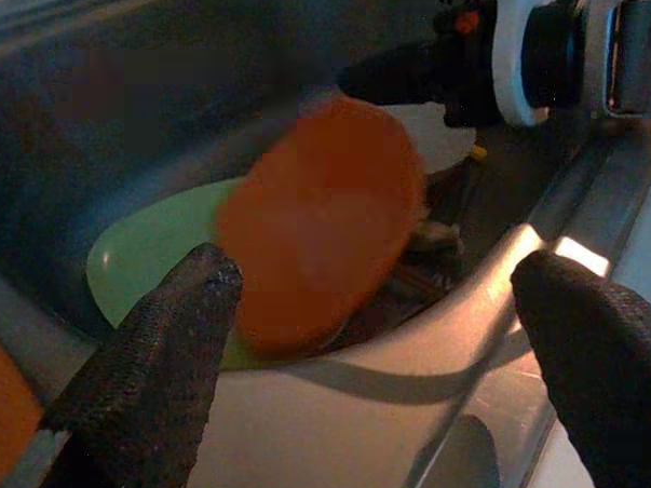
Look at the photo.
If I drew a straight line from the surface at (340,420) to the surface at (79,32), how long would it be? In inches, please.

13.9

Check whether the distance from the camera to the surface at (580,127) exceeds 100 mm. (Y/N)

Y

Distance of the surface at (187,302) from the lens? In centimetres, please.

7.6

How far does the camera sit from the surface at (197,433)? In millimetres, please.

80

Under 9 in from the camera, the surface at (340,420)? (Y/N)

Y

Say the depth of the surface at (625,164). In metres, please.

0.194

